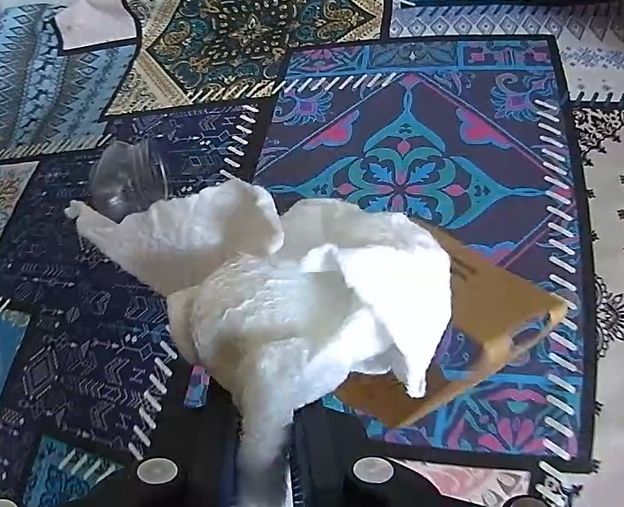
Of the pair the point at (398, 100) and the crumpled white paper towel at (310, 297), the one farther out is the point at (398, 100).
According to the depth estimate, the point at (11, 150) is 42.1 centimetres from the camera.
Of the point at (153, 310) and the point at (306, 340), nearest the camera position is the point at (306, 340).
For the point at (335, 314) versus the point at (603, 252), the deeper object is the point at (603, 252).
